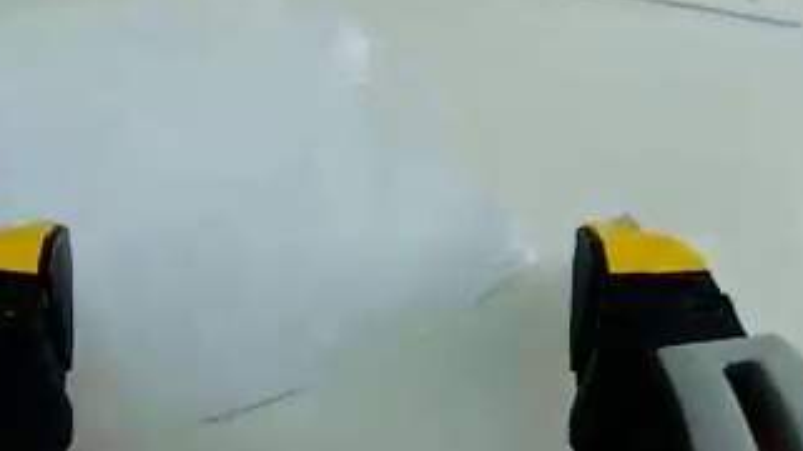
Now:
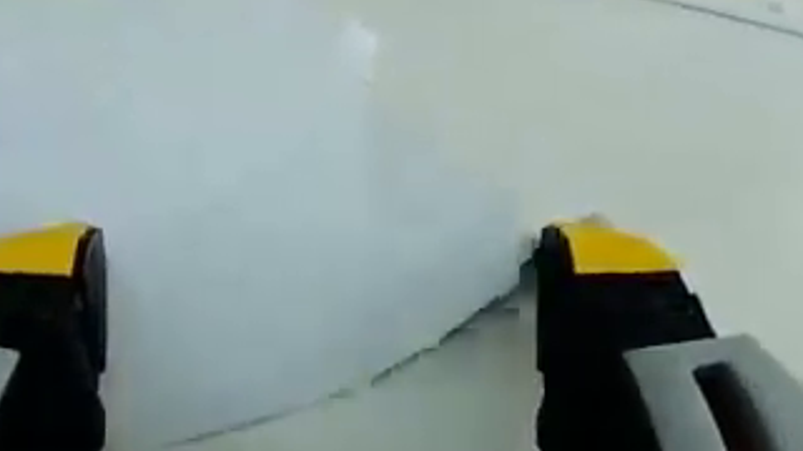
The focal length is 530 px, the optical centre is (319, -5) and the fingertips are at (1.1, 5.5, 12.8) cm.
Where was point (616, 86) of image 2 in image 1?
[593, 82]
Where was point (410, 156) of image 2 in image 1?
[401, 156]
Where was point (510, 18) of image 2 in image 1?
[494, 24]
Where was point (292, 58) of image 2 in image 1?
[289, 71]
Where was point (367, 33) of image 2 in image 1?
[360, 38]
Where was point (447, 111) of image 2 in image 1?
[435, 113]
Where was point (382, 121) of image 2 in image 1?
[375, 125]
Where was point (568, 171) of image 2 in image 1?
[556, 172]
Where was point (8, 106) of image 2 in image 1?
[26, 126]
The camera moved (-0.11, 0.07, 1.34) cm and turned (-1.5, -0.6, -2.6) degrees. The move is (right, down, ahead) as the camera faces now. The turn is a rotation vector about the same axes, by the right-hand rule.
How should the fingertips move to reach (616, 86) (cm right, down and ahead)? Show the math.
In image 1: (593, 82)
Lens distortion: too large to triangulate
Estimated depth ≈ 18.4 cm
Right of the camera ≈ 11.7 cm
Down from the camera ≈ 3.6 cm
Offset = (right, down, depth) − fingertips = (11.7, 3.6, 18.4) − (1.1, 5.5, 12.8) = (10.6, -1.9, 5.6) cm
Is that point where the fingertips would close? no
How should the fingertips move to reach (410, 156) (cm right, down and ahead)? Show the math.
In image 1: (401, 156)
Lens distortion: small
Without the rotation = (401, 156) rotated by (1.5, 0.6, 2.6) degrees = (399, 145)
Disparity in x = 399 − 410 = -11 px
Pixels from centre = 399 − 319 = 80 px
Depth = (focal length × move right − pixels from centre × move ahead) / disparity = (530 × (-0.11) − 80 × 1.34) / (-11) = (-58.3 − 107.2) / (-11) = -165.5 / (-11) = 15.0 cm
Right of the camera ≈ 2.7 cm
Down from the camera ≈ 4.8 cm
Offset = (right, down, depth) − fingertips = (2.7, 4.8, 15.0) − (1.1, 5.5, 12.8) = (1.6, -0.7, 2.2) cm
Is that point where the fingertips would close? no
